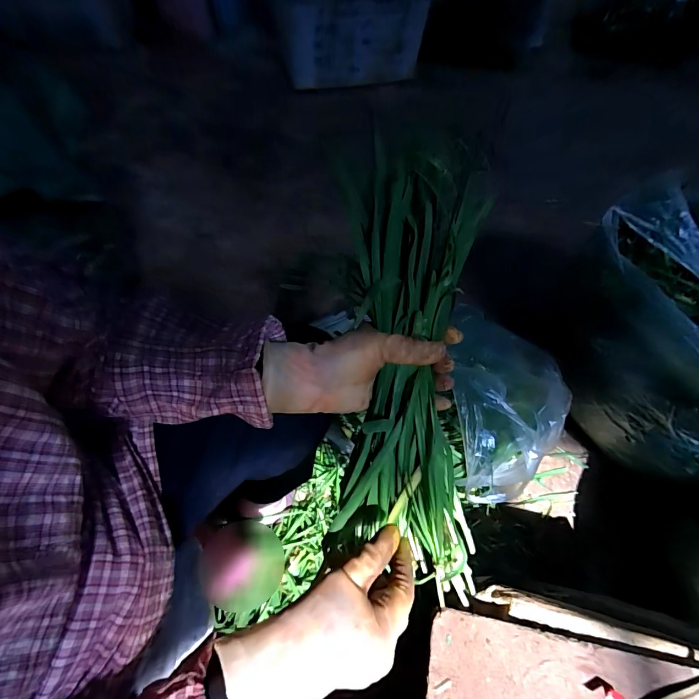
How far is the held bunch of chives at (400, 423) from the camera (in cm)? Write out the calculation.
Edge pixels: (460, 163), (440, 606)
True size ≈ 39.1 cm
Apparent size = √((460 − 440)² + (606 − 163)²) = 443 px
Focal length ≈ 370 px
Distance from the camera = focal length × true size / apparent size = 370 × 39.1 / 443 = 32.7 cm
